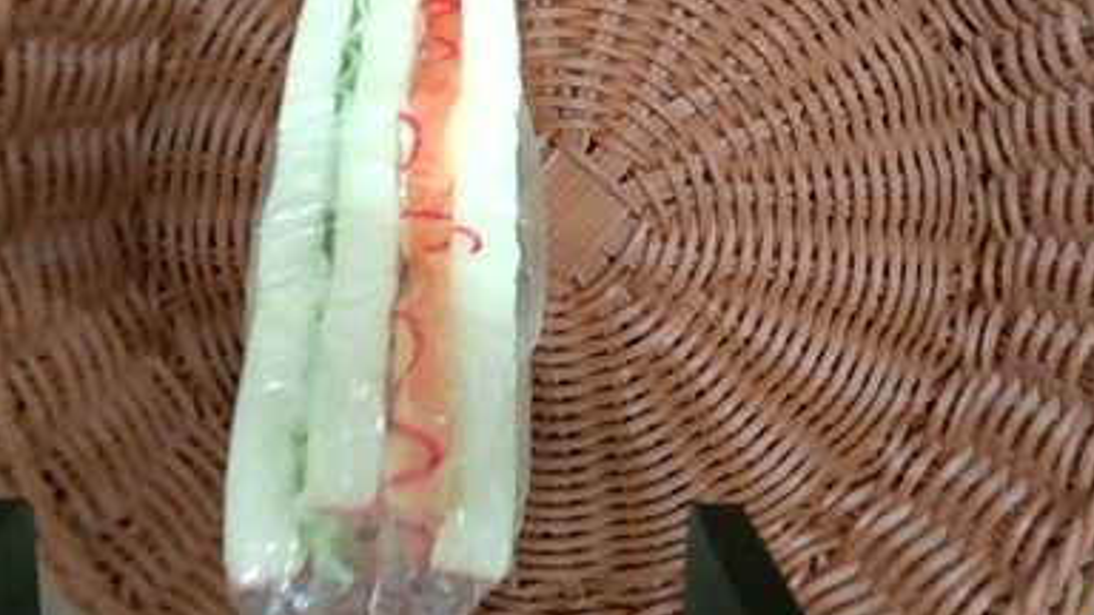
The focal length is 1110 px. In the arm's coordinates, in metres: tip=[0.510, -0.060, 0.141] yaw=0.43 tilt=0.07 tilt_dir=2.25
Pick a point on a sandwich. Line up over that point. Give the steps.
Sandwich: pixel (386, 294)
Spot straight below the gripper: (378, 479)
Error right in the picture ≈ 0.001 m
Error up in the picture ≈ 0.026 m
Picture right, in the arm's axes = (cos(yaw), sin(yaw)) = (cos(0.43), sin(0.43)) = (0.909, 0.417)
Picture up, in the arm's axes = (-sin(yaw), cos(yaw)) = (-0.417, 0.909)
Move = error right × picture right + error up × picture up = 0.001 × (0.909, 0.417) + 0.026 × (-0.417, 0.909) = (-0.010, 0.024) m
New position = tip + move = (0.510, -0.060) + (-0.010, 0.024) = (0.500, -0.036) m
Distance to move = √((-0.010)² + 0.024²) = 0.026 m
Lined up before moving (within 0.02 m)? 0.026 ≥ 0.02, so no
